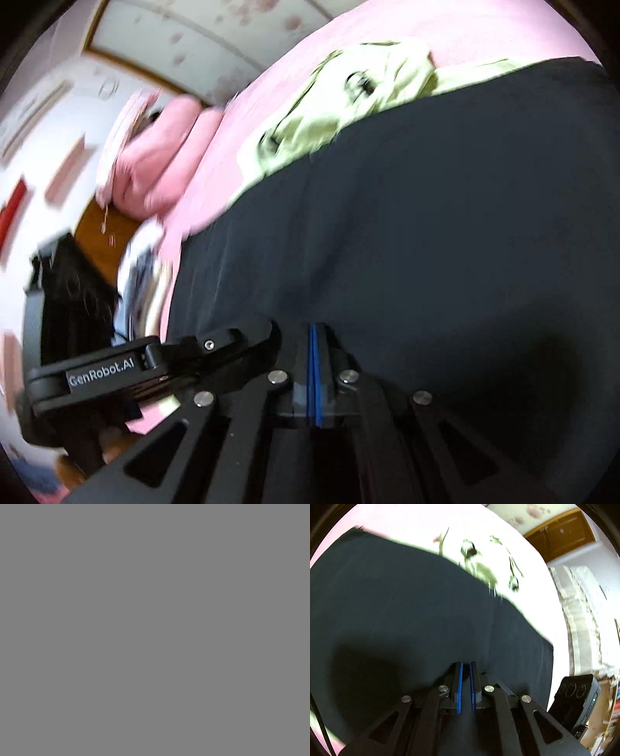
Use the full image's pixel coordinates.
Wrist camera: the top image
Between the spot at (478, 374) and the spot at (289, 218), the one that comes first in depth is the spot at (478, 374).
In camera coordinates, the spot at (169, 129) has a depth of 34.0 inches.
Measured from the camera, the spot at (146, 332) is 17.2 inches away.
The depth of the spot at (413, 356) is 3.9 inches.
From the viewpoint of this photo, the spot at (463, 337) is 3.3 inches away.
